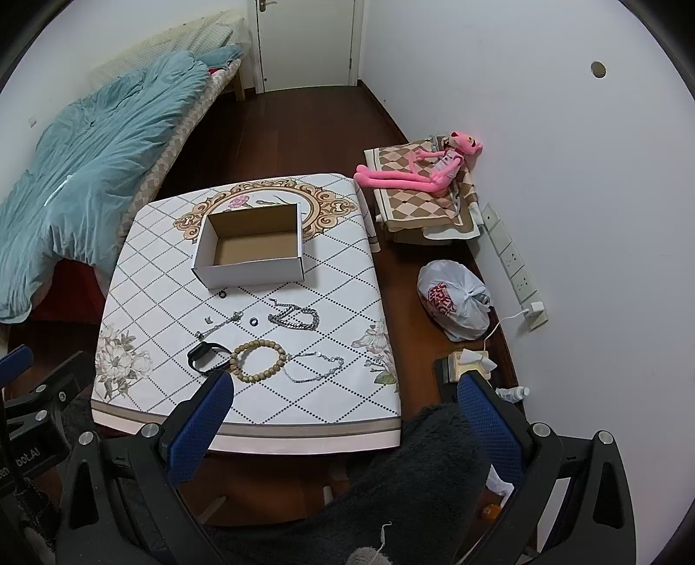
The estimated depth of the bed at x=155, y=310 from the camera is 41 centimeters.
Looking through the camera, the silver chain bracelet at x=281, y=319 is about 42 centimeters away.
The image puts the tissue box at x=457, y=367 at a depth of 76 centimeters.
